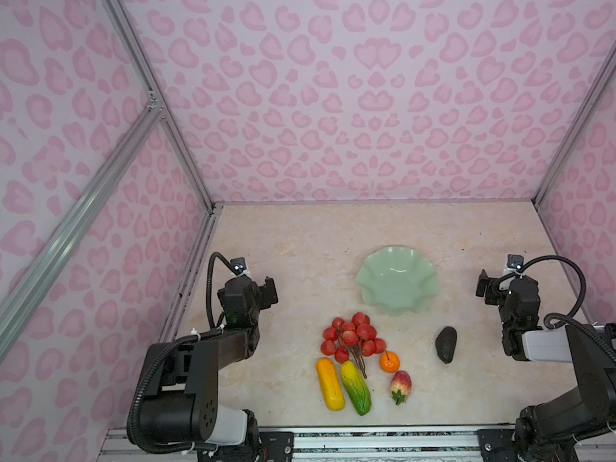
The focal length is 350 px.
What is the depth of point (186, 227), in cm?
114.5
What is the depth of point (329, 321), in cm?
94.3
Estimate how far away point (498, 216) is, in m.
1.21
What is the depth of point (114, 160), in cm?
77.6
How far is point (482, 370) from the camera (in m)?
0.87
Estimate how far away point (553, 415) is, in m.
0.60
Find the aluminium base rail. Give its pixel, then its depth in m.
(279, 459), 0.736 m
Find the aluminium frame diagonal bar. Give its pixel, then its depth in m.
(152, 110), 0.914 m
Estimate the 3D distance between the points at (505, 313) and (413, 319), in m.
0.25
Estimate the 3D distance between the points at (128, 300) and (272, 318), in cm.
35.5
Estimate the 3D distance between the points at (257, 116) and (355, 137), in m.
0.30
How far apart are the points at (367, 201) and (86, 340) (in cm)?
86.9
